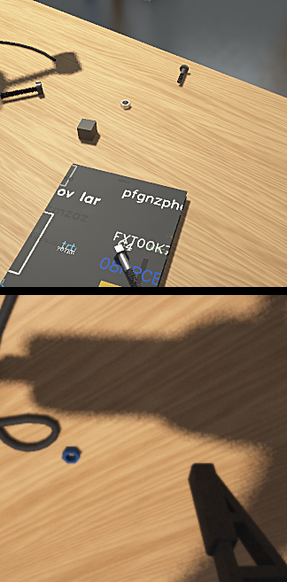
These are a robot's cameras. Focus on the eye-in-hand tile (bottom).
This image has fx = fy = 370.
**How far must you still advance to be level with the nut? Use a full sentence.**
Only counting the approach direction, the nut is forward of the fingertip plane by 6.8 centimetres.

